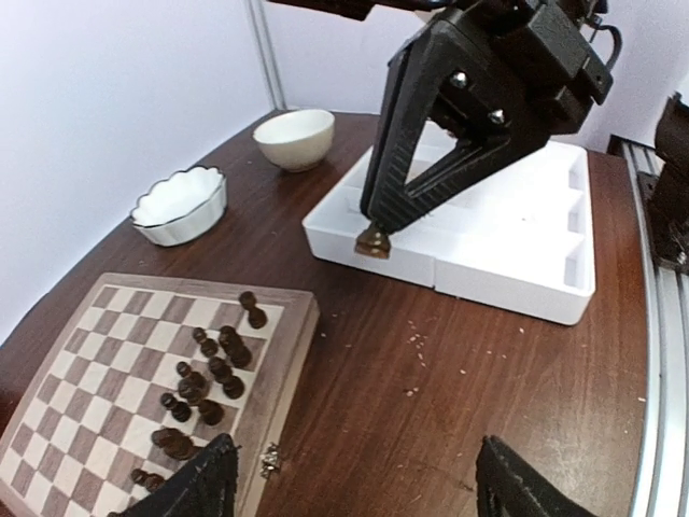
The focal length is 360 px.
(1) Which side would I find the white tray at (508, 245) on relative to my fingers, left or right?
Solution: Right
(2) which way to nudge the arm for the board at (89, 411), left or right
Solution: Left
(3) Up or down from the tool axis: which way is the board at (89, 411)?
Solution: Down
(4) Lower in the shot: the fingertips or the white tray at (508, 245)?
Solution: The fingertips
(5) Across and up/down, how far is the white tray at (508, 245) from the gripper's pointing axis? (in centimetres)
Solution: Right: 15.1 cm, then down: 3.2 cm
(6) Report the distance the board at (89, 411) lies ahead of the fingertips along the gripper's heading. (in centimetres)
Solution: 10.3 cm
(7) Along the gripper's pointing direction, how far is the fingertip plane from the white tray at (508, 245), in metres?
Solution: 0.261 m
